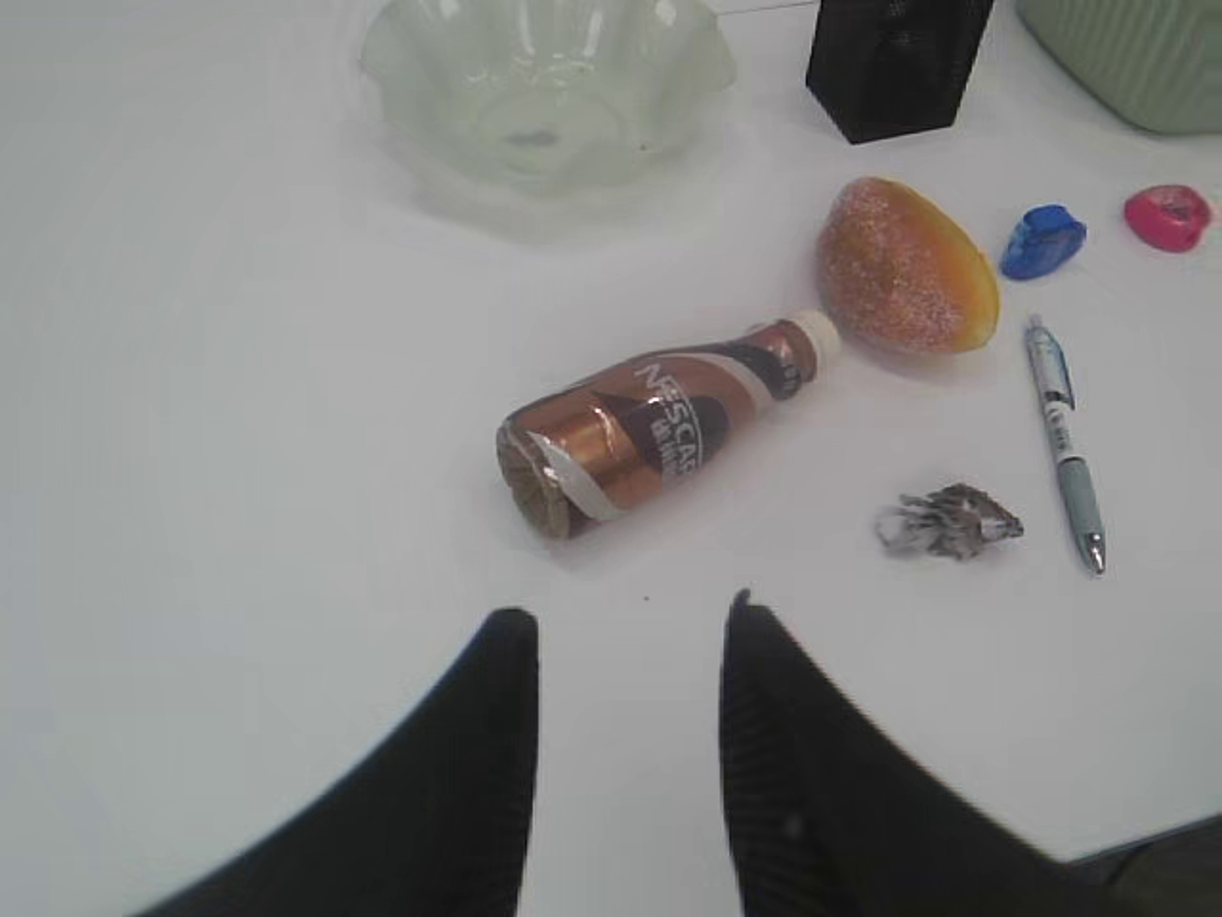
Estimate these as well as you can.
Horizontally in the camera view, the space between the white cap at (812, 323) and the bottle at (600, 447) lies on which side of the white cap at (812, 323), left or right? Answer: left
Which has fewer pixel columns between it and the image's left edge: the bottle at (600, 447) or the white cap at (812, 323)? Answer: the bottle
